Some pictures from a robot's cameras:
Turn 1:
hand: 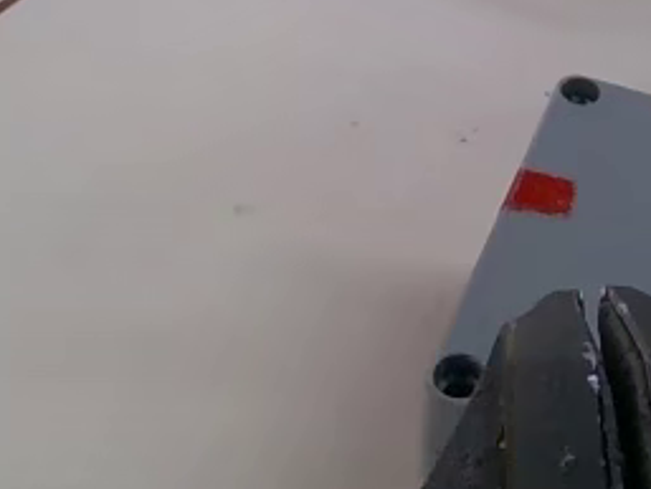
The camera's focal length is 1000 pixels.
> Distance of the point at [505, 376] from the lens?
Close to 0.075 metres.
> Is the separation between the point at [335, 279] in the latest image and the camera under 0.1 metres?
No
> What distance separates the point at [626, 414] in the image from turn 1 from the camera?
Somewhere near 0.072 metres.
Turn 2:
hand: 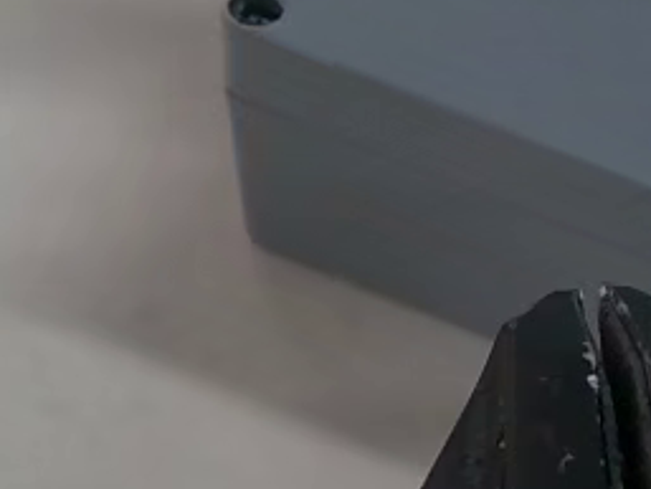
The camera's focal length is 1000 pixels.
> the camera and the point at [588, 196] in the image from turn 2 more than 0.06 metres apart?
Yes
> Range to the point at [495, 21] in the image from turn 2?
Its depth is about 0.146 metres.
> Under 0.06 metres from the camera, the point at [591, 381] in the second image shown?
No
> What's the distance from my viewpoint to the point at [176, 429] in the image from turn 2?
The camera is 0.167 metres from the point at [176, 429] in the image from turn 2.
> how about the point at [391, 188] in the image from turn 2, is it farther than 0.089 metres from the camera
Yes
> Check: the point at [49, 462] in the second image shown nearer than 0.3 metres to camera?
Yes
